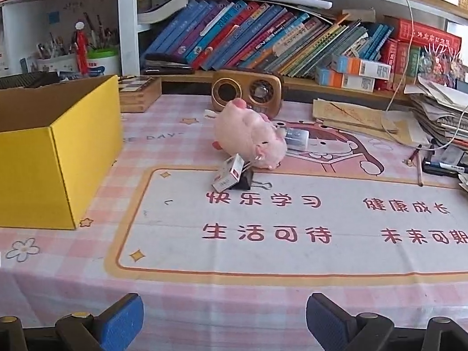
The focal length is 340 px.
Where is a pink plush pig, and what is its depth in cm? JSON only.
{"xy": [246, 133], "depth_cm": 42.6}
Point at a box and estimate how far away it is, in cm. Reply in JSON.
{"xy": [23, 157], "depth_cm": 27.9}
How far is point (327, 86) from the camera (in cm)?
73.5
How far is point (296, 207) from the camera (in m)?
0.383
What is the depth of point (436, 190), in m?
0.433
